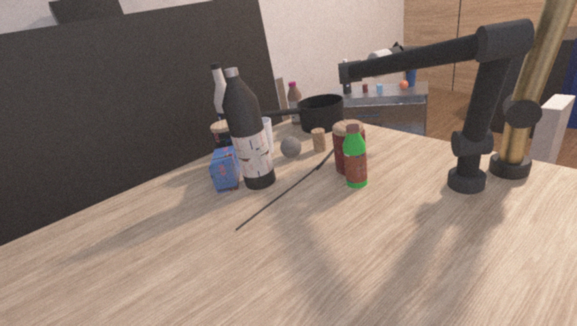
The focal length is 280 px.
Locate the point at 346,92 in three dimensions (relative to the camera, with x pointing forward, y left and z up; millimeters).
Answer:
(1997, -410, 501)

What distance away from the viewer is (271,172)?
2.497ft

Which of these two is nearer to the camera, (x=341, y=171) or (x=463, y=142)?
(x=463, y=142)

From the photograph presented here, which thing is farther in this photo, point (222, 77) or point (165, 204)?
point (222, 77)

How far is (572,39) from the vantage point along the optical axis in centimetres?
184.9

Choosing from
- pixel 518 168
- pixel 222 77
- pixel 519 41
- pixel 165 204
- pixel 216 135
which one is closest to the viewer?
pixel 519 41

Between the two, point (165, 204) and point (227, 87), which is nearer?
point (227, 87)

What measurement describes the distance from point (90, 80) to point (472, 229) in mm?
1157

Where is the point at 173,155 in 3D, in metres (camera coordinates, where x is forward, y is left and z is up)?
(1.185, 0.482, 0.030)

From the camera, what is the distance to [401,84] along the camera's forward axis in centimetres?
184.6

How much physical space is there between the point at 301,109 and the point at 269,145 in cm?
18.7

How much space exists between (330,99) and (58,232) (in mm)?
954

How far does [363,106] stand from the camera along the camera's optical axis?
69.50 inches

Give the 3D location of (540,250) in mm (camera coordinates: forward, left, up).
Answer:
(452, -402, -139)

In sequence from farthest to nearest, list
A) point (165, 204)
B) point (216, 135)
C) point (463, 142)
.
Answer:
1. point (216, 135)
2. point (165, 204)
3. point (463, 142)

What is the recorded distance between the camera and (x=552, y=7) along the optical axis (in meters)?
0.466

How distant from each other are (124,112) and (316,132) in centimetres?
71.3

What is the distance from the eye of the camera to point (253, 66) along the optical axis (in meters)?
1.292

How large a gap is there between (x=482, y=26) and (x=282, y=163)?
57.8 cm

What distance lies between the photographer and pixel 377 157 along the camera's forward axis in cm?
79.5

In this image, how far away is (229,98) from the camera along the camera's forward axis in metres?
0.656

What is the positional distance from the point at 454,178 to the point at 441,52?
26.2 cm

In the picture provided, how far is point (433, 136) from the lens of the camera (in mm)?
2577
